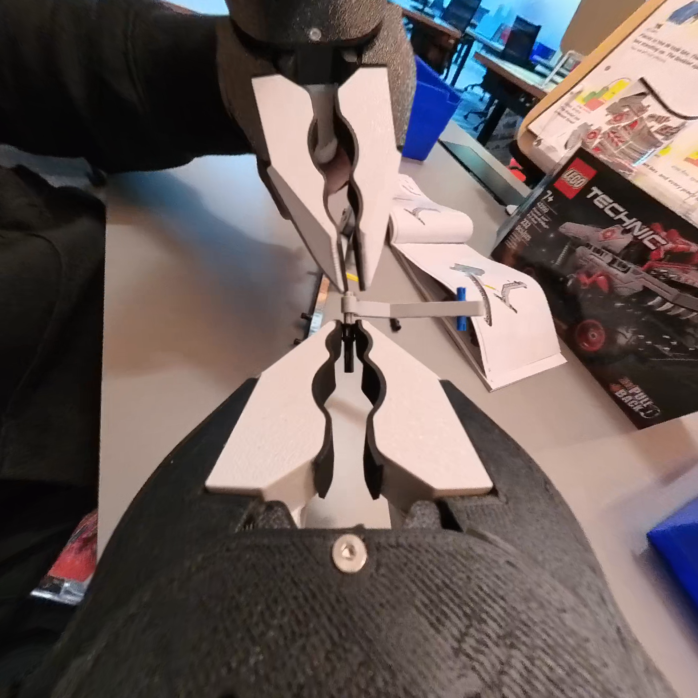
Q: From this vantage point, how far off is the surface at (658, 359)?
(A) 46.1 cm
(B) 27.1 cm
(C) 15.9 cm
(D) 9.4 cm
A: B
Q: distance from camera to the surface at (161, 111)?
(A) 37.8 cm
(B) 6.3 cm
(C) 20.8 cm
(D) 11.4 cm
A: C
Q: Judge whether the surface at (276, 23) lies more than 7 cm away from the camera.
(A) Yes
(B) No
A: A
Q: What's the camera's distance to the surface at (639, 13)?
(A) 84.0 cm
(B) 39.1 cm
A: B
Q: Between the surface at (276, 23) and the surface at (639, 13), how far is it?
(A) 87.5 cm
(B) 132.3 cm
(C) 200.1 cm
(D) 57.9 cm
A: D
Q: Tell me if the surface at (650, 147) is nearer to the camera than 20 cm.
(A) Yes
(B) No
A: B
